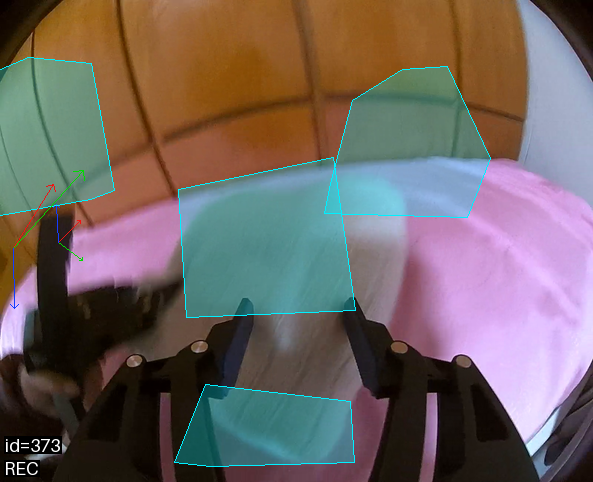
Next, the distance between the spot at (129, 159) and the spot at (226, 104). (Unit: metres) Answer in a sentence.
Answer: Between the spot at (129, 159) and the spot at (226, 104), the distance is 0.293 m.
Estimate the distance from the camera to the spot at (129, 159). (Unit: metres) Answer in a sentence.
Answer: From where the picture was taken, the spot at (129, 159) is about 0.444 m away.
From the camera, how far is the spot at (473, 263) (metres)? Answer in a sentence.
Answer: From where the picture was taken, the spot at (473, 263) is about 0.230 m away.
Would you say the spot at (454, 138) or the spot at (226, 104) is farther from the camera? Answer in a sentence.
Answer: In this photo, of the spot at (454, 138) and the spot at (226, 104), the more distant one is the spot at (454, 138).
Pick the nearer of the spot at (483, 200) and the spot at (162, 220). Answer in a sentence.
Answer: For the spot at (483, 200) versus the spot at (162, 220), closer to the camera is the spot at (483, 200).
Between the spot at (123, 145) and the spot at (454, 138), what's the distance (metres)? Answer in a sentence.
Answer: As the crow flies, the spot at (123, 145) to the spot at (454, 138) is 0.950 m.
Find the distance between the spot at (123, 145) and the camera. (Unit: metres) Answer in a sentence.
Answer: The photo places the spot at (123, 145) at a depth of 0.413 m.
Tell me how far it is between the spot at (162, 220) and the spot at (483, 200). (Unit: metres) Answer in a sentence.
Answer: Taking depth into account, the spot at (162, 220) and the spot at (483, 200) are 0.643 m apart.
